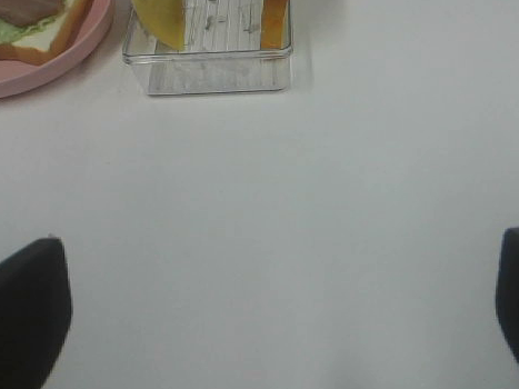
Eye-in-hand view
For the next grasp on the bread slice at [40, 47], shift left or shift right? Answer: left
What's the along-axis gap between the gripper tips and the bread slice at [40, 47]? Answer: about 37.3 cm
